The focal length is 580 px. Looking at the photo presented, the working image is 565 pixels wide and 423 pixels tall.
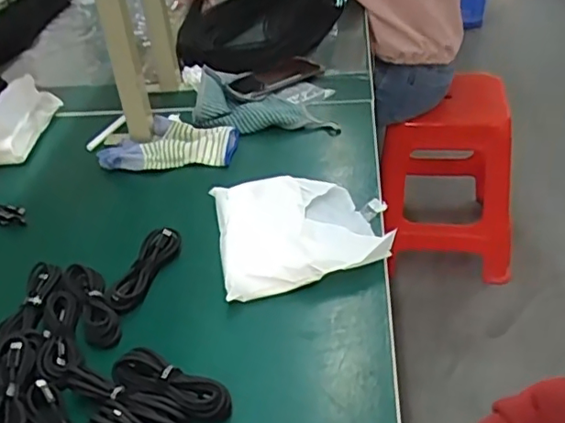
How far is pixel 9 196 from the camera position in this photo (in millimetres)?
791

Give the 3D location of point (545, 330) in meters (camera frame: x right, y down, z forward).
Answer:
(0.705, 0.321, 1.566)

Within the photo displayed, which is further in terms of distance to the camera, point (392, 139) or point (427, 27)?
point (392, 139)

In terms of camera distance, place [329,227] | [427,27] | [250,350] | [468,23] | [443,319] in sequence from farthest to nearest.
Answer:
1. [468,23]
2. [443,319]
3. [427,27]
4. [329,227]
5. [250,350]

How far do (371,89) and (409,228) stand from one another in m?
0.750

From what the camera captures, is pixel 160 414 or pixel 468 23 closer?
pixel 160 414

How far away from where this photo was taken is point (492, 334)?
4.949 ft

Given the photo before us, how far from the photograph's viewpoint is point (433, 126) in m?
1.448

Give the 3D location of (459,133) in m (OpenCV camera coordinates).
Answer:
(0.445, -0.196, 1.462)

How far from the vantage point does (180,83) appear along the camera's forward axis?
0.963m

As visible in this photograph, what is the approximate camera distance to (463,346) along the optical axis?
143.9 centimetres

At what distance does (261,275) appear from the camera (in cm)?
57.0

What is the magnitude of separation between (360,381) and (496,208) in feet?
4.637

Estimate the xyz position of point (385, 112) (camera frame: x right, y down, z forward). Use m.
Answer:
(0.249, -0.240, 1.407)

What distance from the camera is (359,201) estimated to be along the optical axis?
676 mm

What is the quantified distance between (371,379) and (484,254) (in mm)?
1237

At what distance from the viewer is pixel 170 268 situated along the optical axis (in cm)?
60.7

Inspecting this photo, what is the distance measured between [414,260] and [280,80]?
76.6 cm

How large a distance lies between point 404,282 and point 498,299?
28.6cm

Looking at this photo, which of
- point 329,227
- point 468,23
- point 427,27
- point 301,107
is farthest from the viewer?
point 468,23

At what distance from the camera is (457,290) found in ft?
5.074

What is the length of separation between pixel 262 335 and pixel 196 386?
85 millimetres

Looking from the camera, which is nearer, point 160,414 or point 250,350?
point 160,414
